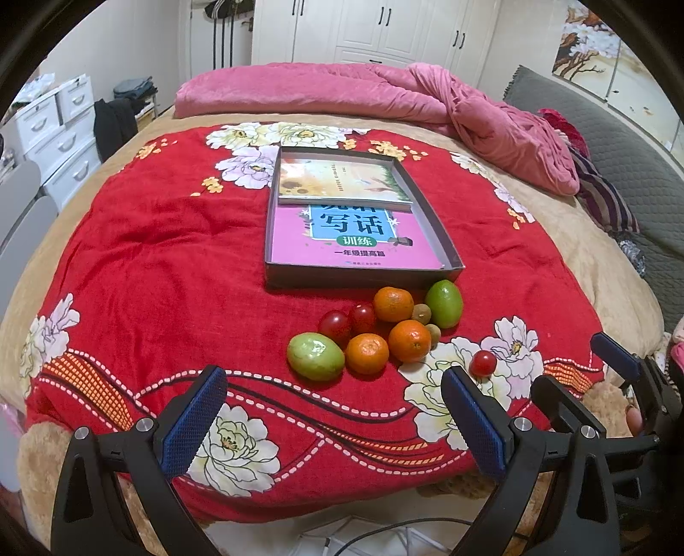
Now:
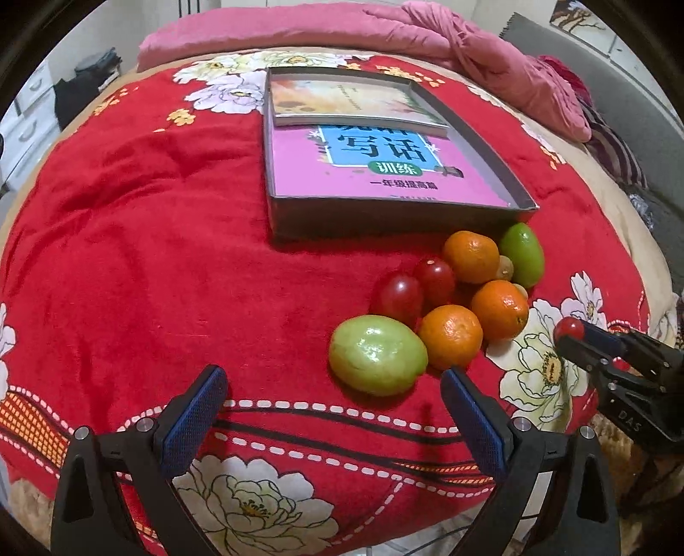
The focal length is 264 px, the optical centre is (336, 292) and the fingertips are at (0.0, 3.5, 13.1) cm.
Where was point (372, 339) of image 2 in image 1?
[309, 344]
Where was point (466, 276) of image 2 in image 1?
[383, 316]
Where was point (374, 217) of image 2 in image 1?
[331, 277]
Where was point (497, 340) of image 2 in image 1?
[406, 360]
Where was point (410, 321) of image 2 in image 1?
[339, 340]
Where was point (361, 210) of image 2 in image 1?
[322, 273]
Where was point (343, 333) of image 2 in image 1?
[294, 340]
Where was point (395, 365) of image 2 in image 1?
[320, 360]
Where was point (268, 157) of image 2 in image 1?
[268, 233]
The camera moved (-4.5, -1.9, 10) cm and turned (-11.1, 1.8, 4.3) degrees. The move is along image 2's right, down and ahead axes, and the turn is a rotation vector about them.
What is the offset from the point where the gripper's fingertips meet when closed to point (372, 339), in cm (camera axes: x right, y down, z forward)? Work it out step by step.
Same point in image 1: (309, 344)
Lens distortion: small
With the camera's turn undone = (309, 344) rotated by (11.1, -1.8, -4.3) degrees = (303, 294)
Disparity in x = 303 - 372 = -69 px
Pixels from centre = 303 - 336 = -33 px
Depth = (focal length · move right - pixels from centre · move ahead) / disparity = (264 · (-4.5) - (-33) · 10) / (-69) = (-1188 - (-330)) / (-69) = -858 / (-69) = 12.4 cm
Right of the camera = (x - centre x) · depth / focal length = (372 - 336) · 12.4 / 264 = 1.7 cm
Down from the camera = (y - centre y) · depth / focal length = (339 - 292) · 12.4 / 264 = 2.2 cm
Offset = (right, down, depth) - fingertips = (1.7, 2.2, 12.4) - (0.0, 3.5, 13.1) = (1.7, -1.3, -0.7) cm
Between the fingers? maybe
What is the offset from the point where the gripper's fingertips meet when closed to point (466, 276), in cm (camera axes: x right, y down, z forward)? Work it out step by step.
Same point in image 1: (383, 316)
Lens distortion: too large to triangulate
Depth by eye ≈ 15.5 cm
Right of the camera ≈ 8.3 cm
Down from the camera ≈ -1.0 cm
Offset = (right, down, depth) - fingertips = (8.3, -1.0, 15.5) - (0.0, 3.5, 13.1) = (8.3, -4.5, 2.4) cm
Between the fingers? no
